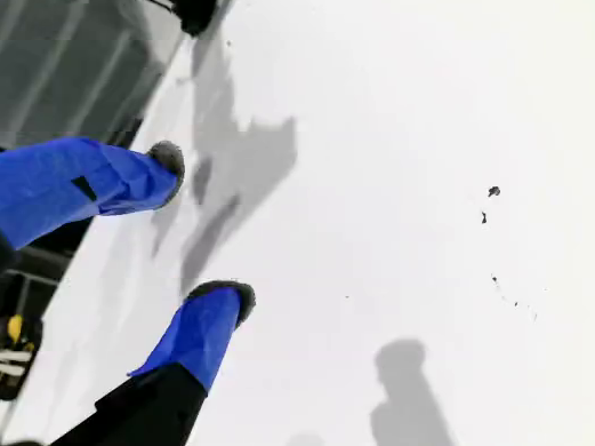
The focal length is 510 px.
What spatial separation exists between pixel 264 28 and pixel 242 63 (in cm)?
3.4

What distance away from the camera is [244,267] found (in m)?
0.28

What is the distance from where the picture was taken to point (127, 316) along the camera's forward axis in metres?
0.44

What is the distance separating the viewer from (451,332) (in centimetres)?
15.5

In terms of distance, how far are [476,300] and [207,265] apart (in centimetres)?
20.8

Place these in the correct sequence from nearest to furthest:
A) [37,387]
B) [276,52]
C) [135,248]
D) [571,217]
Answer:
[571,217] → [276,52] → [135,248] → [37,387]

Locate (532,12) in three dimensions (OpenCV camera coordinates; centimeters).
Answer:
(7.7, -6.9, 17.7)

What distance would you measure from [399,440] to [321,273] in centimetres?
8.2

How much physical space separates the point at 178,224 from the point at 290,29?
0.17m

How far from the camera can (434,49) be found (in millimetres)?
214

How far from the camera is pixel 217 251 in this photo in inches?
12.69

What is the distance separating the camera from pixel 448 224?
0.17 metres

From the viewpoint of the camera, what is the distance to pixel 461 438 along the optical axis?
0.14m

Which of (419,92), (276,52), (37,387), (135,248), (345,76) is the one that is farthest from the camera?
(37,387)

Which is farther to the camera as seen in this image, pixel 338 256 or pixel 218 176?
pixel 218 176

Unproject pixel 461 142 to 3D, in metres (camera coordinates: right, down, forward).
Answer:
(0.057, -0.028, 0.182)

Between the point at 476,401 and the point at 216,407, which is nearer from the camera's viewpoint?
the point at 476,401

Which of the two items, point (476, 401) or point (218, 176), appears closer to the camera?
point (476, 401)

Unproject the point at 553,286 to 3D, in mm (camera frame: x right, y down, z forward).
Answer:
(65, 16, 135)

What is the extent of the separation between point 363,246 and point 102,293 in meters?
0.43

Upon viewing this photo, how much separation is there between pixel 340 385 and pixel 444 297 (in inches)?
2.02

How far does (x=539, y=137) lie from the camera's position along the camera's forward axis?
157 mm

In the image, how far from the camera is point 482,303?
0.15 meters
